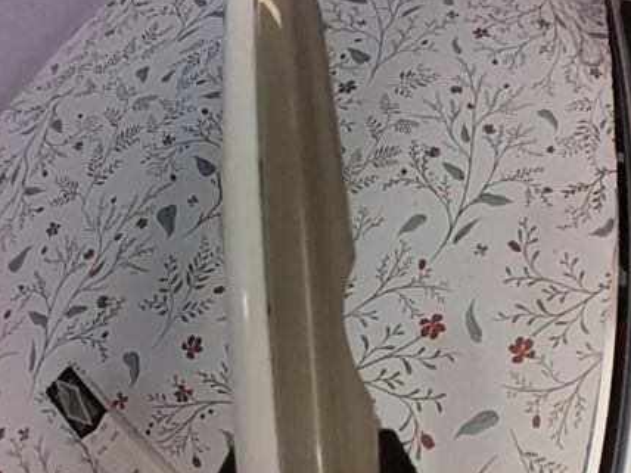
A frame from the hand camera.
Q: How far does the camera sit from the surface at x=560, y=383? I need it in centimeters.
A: 29.1
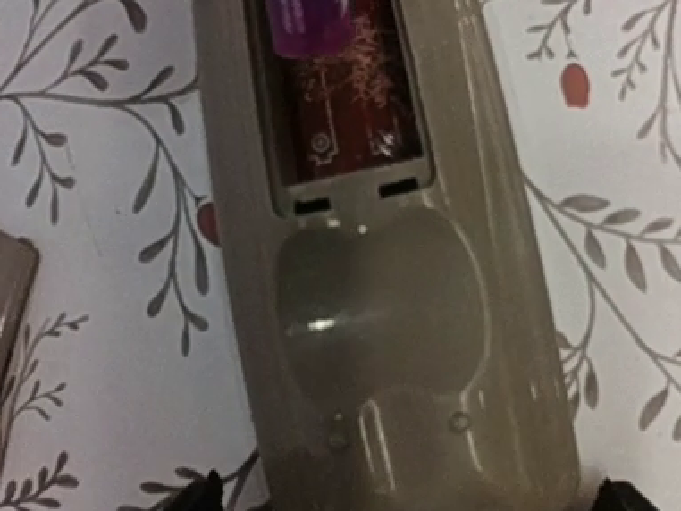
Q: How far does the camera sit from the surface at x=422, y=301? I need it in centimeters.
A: 8.3
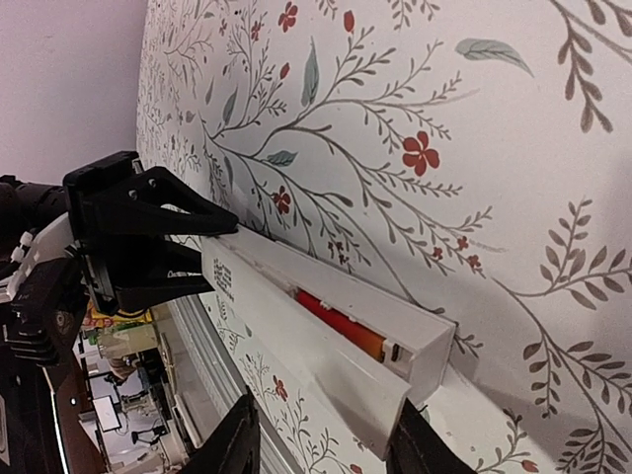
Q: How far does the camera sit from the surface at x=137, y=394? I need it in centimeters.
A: 281.8
